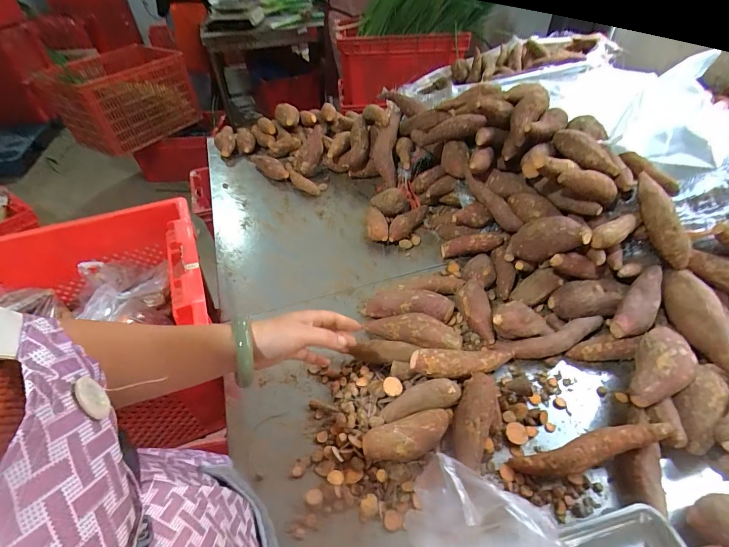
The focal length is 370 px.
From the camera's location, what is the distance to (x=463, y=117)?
30.78 inches

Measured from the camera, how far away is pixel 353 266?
76.3 centimetres

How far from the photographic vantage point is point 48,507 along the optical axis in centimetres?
14.7

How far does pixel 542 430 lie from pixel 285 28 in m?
1.509

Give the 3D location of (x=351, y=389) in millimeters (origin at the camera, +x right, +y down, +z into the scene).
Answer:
(-20, 172, 544)

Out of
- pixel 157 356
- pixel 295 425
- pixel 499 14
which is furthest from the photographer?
pixel 499 14

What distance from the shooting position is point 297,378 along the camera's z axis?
58.0 cm

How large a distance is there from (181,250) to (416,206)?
50.7 cm

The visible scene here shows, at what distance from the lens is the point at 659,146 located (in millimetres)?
671

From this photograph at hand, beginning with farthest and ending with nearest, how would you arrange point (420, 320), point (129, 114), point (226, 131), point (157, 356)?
point (129, 114) → point (226, 131) → point (420, 320) → point (157, 356)

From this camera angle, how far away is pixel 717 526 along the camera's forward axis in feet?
1.286

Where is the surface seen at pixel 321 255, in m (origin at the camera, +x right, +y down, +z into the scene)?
(-0.095, -0.040, 0.812)

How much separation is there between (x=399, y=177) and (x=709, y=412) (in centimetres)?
71.5

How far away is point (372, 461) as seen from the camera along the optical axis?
18.68 inches

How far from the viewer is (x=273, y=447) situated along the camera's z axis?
506mm

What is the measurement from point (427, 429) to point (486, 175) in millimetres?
528

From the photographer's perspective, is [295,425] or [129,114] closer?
[295,425]

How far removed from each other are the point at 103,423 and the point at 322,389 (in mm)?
394

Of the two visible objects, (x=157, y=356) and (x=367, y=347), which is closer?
(x=157, y=356)

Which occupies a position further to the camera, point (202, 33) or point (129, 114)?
point (202, 33)

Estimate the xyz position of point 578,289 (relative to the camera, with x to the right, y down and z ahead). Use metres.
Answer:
(0.358, 0.027, 0.616)

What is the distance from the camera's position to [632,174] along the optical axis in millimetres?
653

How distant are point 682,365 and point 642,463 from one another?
0.138 m
